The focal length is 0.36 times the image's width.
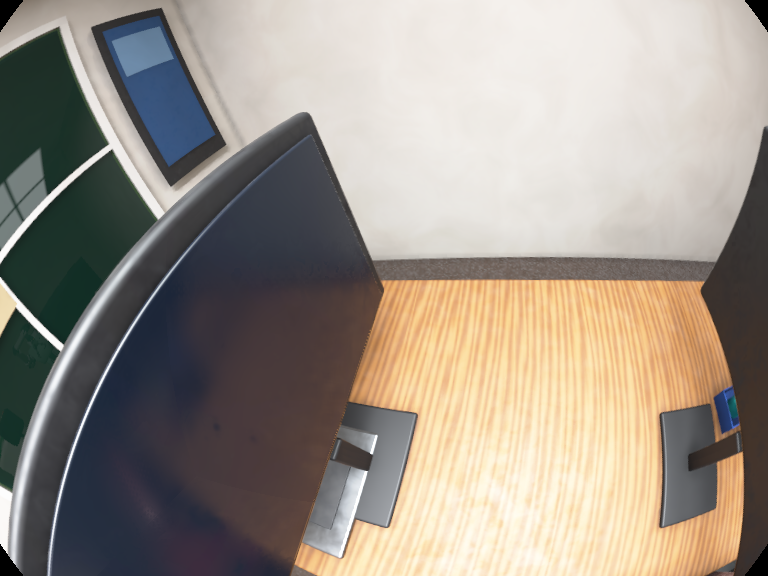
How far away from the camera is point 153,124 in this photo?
90.5 centimetres

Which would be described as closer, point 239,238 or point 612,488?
point 239,238

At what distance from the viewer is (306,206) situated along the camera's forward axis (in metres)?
0.311

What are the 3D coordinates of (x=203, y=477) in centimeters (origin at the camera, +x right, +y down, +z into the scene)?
(-15.3, 16.0, 16.1)

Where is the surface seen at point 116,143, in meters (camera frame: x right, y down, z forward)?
(-1.268, -0.685, 0.746)

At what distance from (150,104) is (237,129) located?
0.691 metres

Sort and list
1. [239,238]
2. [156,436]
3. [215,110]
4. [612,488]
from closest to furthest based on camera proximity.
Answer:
[156,436]
[239,238]
[612,488]
[215,110]

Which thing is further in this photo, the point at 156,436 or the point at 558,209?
the point at 558,209

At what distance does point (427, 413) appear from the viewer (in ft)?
1.812

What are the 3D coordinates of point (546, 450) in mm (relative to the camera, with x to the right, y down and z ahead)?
(319, 319, 416)

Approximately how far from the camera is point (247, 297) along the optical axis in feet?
0.761

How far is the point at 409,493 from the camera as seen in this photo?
0.442 m

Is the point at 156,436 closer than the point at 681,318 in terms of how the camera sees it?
Yes

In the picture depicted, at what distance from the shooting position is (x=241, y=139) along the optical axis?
1553 millimetres

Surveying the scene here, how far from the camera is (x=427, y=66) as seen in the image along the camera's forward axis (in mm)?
1026

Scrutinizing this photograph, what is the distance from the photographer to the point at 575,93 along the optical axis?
882 millimetres

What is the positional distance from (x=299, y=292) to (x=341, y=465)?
413mm

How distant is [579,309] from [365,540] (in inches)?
28.64

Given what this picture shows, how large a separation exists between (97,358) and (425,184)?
1.651 meters

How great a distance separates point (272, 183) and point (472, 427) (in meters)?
0.550

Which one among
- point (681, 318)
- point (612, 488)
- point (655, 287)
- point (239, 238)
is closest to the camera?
point (239, 238)

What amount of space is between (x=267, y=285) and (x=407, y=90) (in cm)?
135.1

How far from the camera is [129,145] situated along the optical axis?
2.774ft
